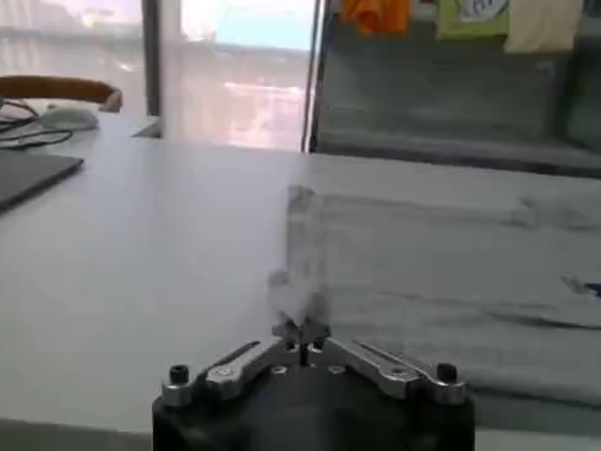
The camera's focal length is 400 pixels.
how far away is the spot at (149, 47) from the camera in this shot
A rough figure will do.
Maybe 1.7 meters.
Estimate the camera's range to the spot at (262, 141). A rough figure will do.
Estimated at 1.8 meters.
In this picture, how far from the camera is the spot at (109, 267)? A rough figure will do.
The spot at (109, 267) sits about 0.3 meters away.
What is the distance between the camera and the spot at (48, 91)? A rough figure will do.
About 1.5 meters from the camera.
